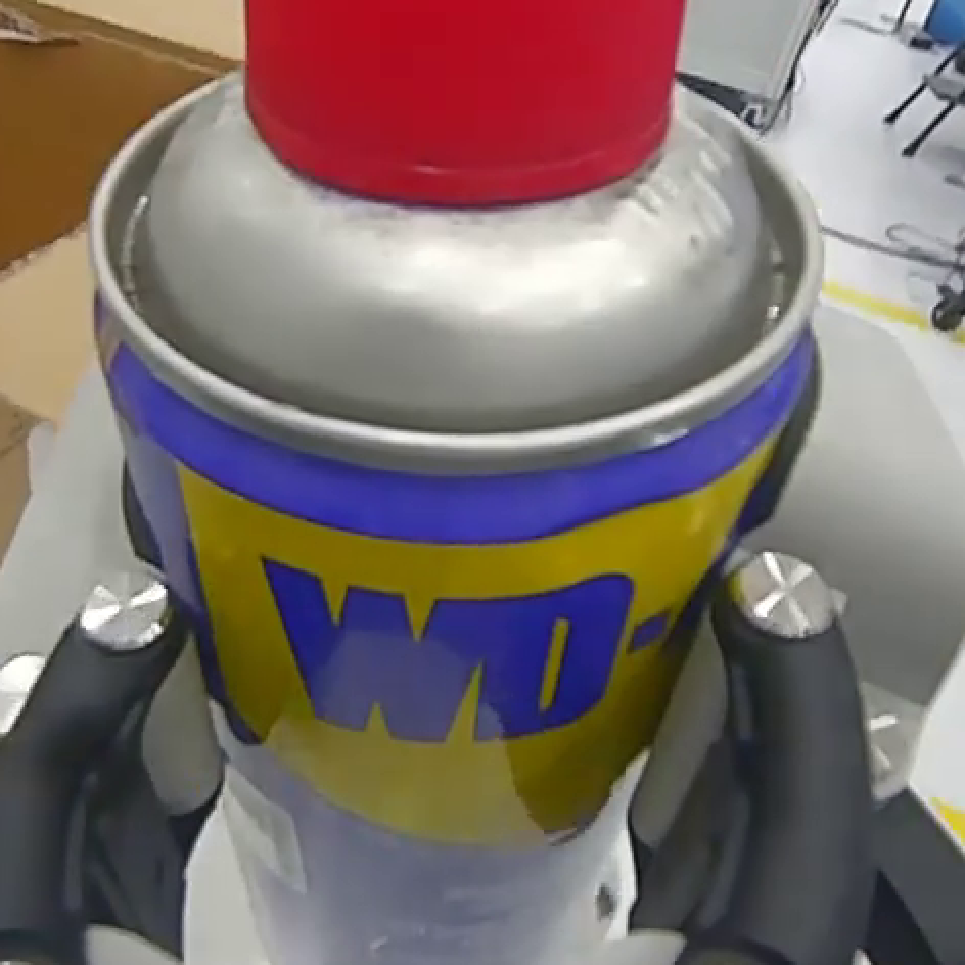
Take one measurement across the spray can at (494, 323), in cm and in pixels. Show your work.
Physical size ≈ 6.0 cm
Endpoints: (112, 397), (817, 262)
Apparent size = sqrt((817 - 112)^2 + (397 - 262)^2) = 718 px
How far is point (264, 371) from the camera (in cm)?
7.4
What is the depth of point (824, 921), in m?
0.063
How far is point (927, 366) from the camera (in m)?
2.099
